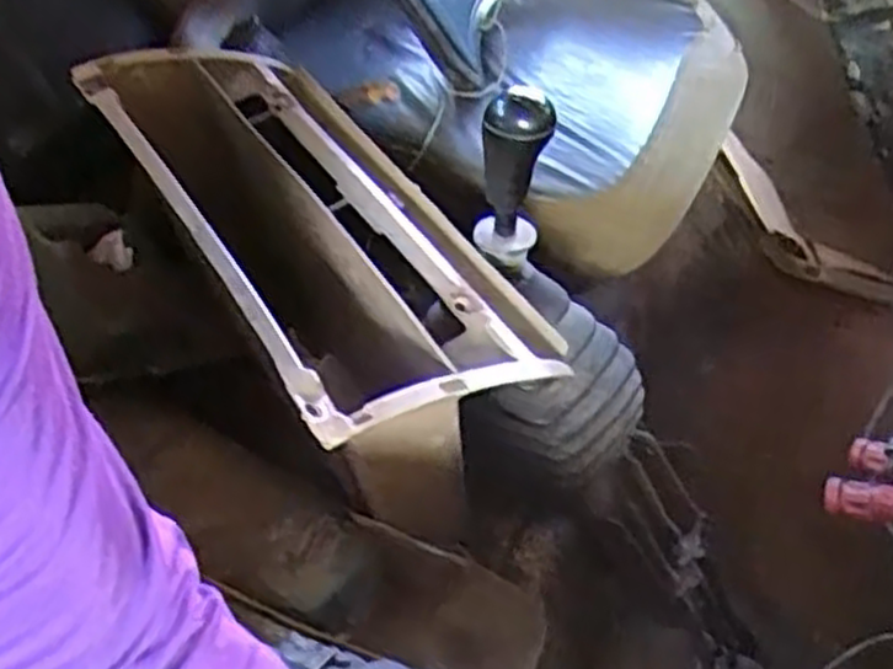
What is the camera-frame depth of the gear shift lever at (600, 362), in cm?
66.5
